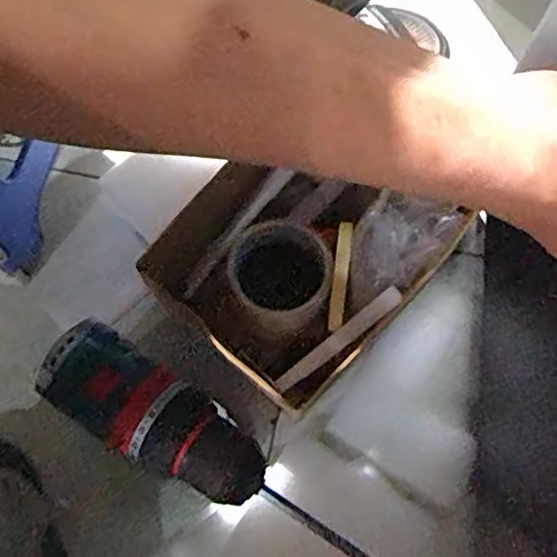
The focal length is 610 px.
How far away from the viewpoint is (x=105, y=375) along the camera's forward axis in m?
0.364

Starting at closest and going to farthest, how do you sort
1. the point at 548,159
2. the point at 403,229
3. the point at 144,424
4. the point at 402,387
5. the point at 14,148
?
the point at 548,159, the point at 144,424, the point at 403,229, the point at 402,387, the point at 14,148

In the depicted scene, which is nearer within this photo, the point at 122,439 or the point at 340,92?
the point at 340,92

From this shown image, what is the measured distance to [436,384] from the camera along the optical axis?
579mm

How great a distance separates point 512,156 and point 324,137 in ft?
0.210

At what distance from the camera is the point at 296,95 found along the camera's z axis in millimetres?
206

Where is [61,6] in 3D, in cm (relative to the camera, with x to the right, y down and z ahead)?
(-6.8, -8.6, 19.3)

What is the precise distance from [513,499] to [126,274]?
1.368ft

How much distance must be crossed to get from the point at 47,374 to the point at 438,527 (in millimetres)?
347

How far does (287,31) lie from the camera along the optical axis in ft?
0.692

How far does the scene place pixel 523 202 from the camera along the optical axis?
210 millimetres

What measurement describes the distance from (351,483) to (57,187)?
41.3cm

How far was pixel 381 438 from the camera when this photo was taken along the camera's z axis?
0.562 m

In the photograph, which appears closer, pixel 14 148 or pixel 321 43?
pixel 321 43

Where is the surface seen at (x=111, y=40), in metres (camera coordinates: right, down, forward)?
(-0.054, -0.076, 0.196)

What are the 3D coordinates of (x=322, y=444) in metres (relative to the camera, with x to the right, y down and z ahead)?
(0.040, 0.150, 0.555)

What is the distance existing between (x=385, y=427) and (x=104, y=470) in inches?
10.72

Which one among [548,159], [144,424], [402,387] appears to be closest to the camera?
[548,159]

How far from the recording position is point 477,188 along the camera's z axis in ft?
0.704

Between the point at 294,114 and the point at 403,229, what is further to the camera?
the point at 403,229

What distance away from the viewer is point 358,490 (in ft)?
1.756

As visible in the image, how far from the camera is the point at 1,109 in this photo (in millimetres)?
212

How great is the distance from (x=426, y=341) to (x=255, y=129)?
1.397ft
